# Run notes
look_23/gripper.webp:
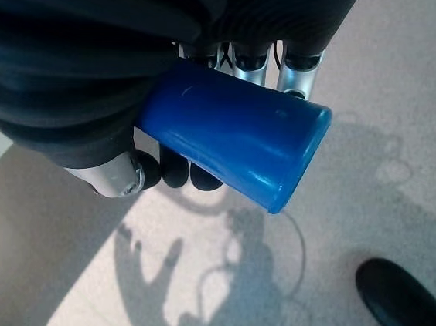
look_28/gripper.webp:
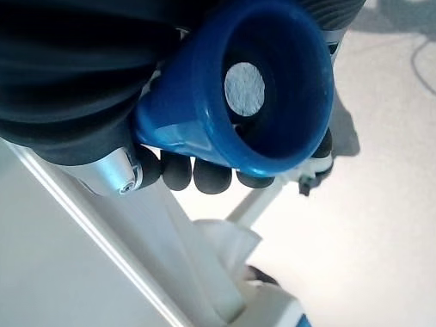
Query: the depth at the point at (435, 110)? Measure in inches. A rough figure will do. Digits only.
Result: 19
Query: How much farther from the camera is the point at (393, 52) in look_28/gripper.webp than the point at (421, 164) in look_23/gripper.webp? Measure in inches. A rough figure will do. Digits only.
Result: 4
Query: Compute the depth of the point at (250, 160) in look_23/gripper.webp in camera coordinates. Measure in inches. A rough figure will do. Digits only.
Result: 3
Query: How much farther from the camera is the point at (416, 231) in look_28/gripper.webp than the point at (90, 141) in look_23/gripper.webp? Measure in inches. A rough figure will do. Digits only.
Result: 21
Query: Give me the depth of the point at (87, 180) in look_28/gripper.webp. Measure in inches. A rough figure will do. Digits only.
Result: 4
